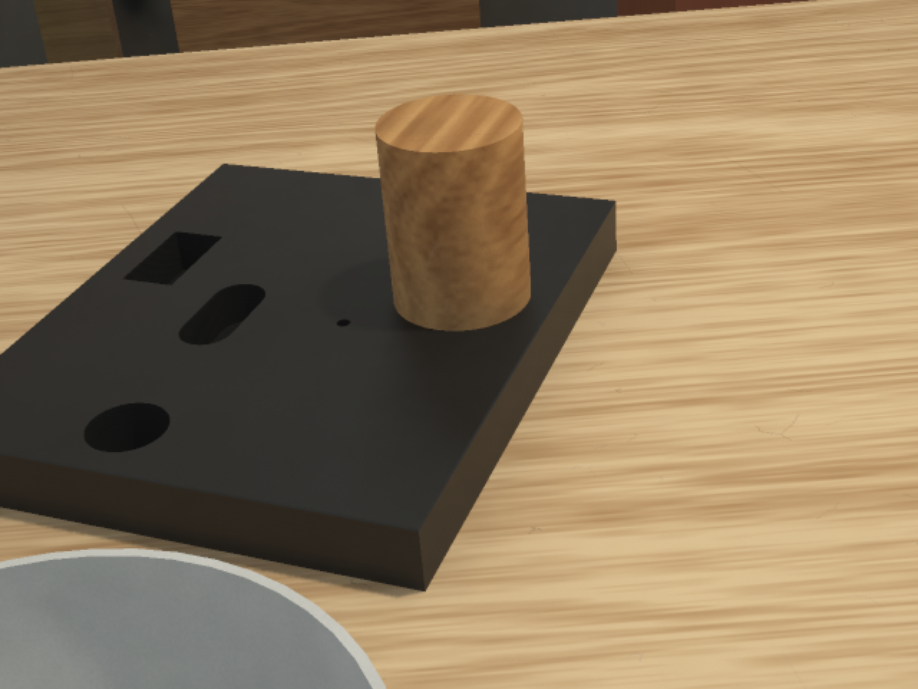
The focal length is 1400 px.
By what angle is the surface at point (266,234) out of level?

0 degrees

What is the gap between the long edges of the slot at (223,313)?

1.9 cm

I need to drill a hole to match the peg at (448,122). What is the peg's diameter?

4.6 cm

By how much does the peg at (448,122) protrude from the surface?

6.2 cm

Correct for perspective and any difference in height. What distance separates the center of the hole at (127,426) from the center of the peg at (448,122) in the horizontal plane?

12.0 cm

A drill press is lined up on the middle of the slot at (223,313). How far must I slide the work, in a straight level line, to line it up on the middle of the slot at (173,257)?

5.0 cm

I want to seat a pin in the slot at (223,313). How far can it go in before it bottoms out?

1.5 cm

